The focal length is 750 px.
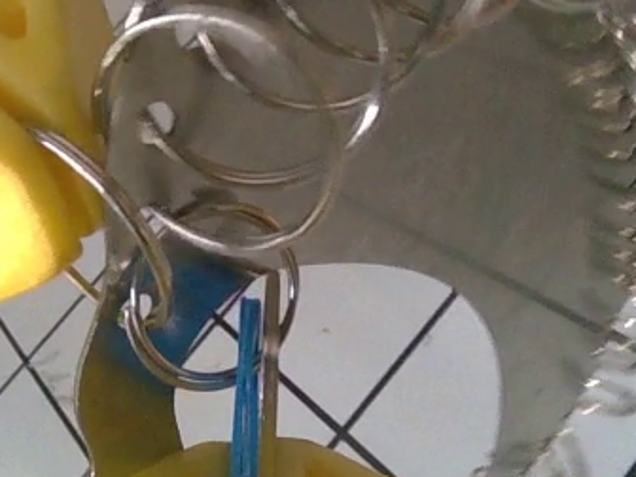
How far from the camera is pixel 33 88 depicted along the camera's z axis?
6.2 centimetres

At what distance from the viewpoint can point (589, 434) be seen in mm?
294

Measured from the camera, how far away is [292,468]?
0.08 meters

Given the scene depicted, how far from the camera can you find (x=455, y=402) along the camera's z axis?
324 mm

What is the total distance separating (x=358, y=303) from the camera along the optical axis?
1.207ft

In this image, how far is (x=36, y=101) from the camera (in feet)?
0.20

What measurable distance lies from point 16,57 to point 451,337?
0.965 feet

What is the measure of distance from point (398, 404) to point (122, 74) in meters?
0.28

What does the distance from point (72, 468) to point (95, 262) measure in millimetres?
134

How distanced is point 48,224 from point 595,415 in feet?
0.90

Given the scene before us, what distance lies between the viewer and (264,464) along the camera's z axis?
0.07m

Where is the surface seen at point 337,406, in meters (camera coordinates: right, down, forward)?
(0.008, 0.076, 0.346)

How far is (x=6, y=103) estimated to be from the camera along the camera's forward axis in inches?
2.41

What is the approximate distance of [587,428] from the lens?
29.5cm

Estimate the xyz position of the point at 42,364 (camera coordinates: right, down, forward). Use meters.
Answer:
(-0.168, 0.077, 0.444)

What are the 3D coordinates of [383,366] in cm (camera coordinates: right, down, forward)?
(2.9, 5.8, 34.6)

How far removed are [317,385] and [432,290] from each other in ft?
0.23
